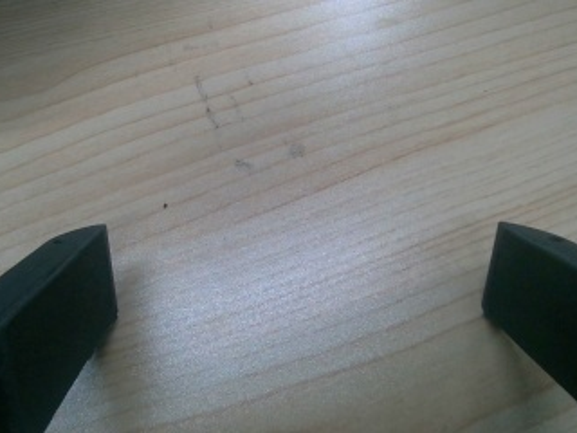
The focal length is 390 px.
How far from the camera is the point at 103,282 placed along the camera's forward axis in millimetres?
80

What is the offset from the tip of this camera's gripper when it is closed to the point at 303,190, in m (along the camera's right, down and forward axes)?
(0.004, -0.015, 0.005)

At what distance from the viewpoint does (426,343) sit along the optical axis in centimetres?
10.3

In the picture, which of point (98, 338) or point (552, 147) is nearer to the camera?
point (98, 338)

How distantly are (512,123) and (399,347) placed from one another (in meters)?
0.085

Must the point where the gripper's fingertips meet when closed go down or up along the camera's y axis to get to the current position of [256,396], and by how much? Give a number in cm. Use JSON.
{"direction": "down", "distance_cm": 3.6}

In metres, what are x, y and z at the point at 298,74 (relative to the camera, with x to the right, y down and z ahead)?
(0.003, -0.050, 0.138)

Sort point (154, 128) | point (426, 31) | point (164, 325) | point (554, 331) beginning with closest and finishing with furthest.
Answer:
point (554, 331) < point (164, 325) < point (154, 128) < point (426, 31)

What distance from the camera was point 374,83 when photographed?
5.43 inches

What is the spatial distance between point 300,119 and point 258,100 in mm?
16

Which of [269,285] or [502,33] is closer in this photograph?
[269,285]

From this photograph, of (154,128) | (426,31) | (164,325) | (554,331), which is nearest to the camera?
(554,331)

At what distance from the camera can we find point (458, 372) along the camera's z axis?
100 millimetres

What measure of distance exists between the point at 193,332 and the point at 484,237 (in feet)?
0.281

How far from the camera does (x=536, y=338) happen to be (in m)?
0.080

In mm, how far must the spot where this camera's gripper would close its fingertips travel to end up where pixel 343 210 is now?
18

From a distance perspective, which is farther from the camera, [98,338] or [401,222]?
[401,222]

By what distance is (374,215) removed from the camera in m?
0.117

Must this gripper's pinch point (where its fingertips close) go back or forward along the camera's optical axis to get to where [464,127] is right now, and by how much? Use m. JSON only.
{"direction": "forward", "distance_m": 0.018}

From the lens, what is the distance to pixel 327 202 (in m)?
0.118

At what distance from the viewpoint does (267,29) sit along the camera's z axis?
0.481 feet

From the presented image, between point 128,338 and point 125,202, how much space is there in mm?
40

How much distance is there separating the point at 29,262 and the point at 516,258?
3.72 inches

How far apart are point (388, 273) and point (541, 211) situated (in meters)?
0.051

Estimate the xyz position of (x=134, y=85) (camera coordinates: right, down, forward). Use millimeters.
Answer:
(-54, -46, 132)

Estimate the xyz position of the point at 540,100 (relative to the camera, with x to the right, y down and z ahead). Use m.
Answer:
(0.085, -0.039, 0.139)

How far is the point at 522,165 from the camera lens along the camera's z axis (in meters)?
0.127
